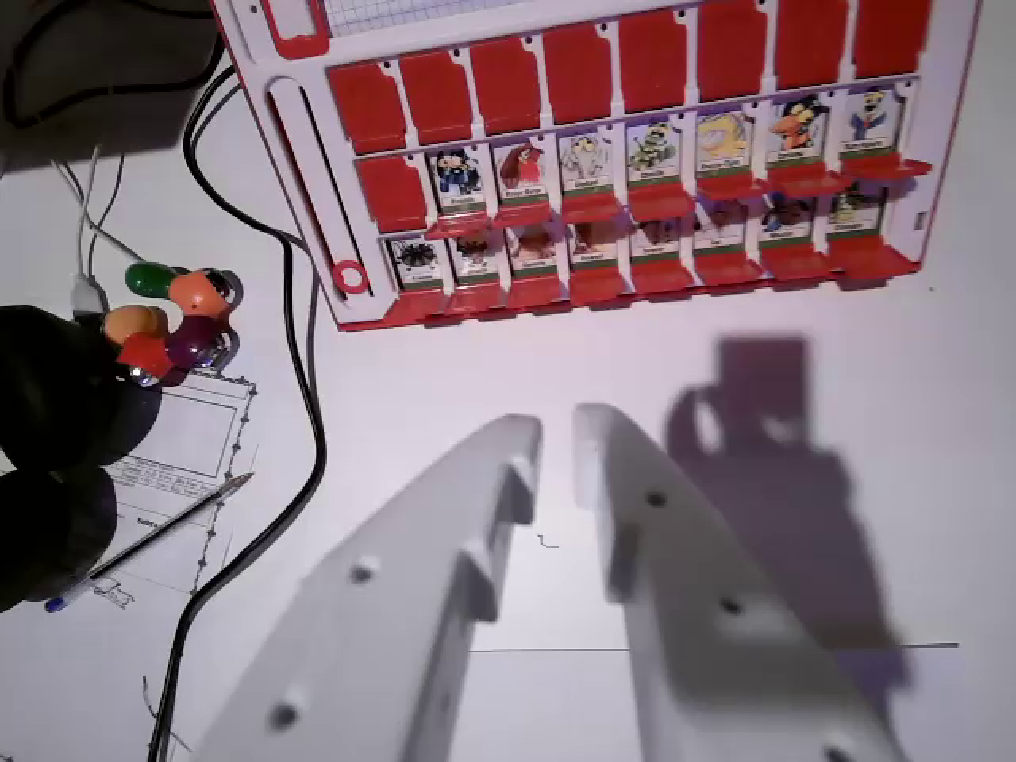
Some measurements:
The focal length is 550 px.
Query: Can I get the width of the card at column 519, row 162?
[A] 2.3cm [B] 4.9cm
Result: A
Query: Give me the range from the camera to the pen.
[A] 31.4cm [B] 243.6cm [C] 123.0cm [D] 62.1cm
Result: A
